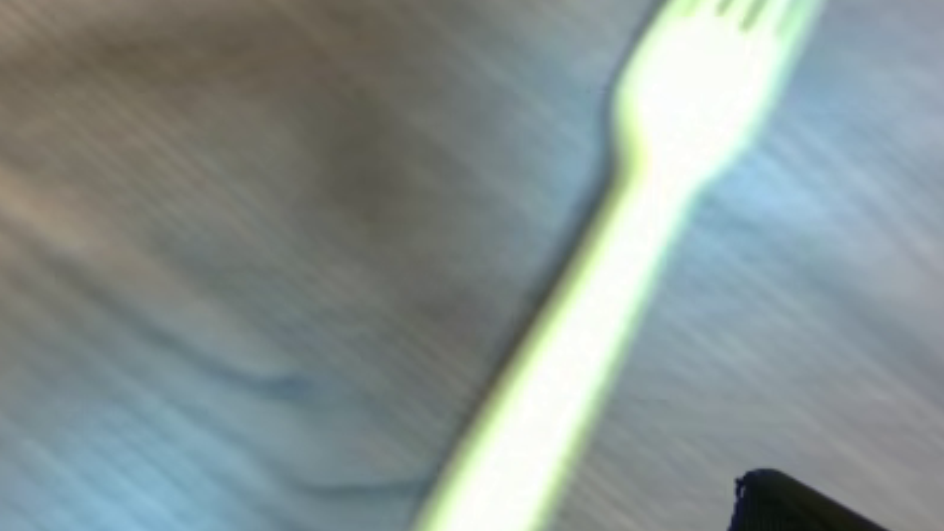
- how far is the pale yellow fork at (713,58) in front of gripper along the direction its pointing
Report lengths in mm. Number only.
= 86
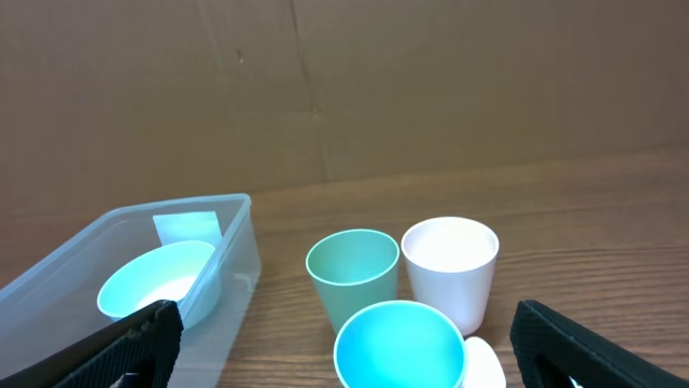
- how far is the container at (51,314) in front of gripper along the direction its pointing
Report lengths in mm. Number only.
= 172
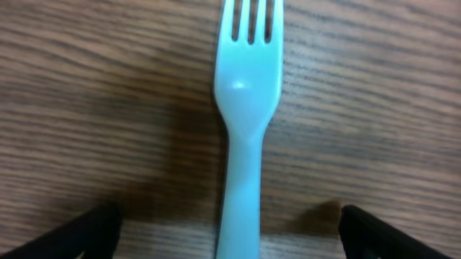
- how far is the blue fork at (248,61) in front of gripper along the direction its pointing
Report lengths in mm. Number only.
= 18
